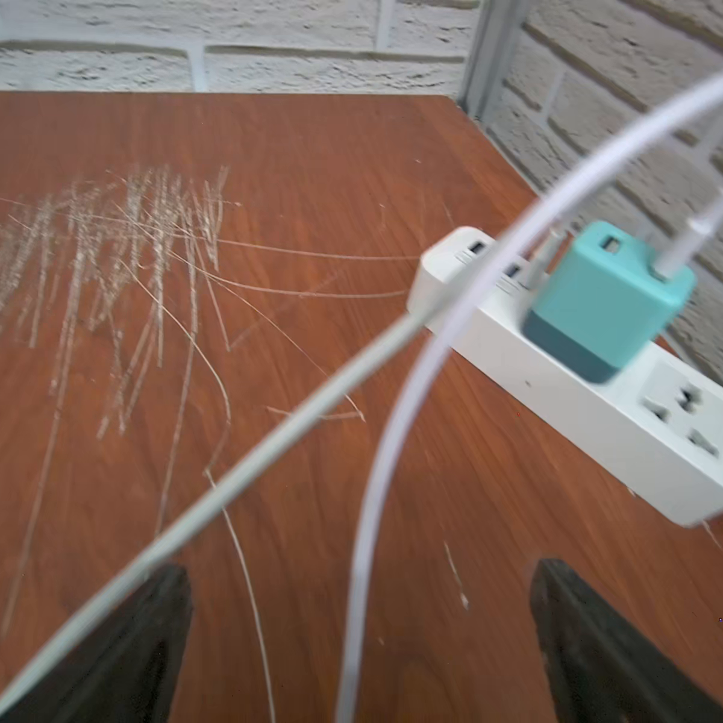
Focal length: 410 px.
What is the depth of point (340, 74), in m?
0.410
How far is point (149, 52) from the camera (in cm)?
34.9
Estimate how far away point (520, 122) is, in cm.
38.8
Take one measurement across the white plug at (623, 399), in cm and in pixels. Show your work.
Real size ~ 5.9 cm
Endpoints: (584, 451), (663, 349)
Size in pixels = sqrt((663 - 584)**2 + (451 - 349)**2) = 129 px
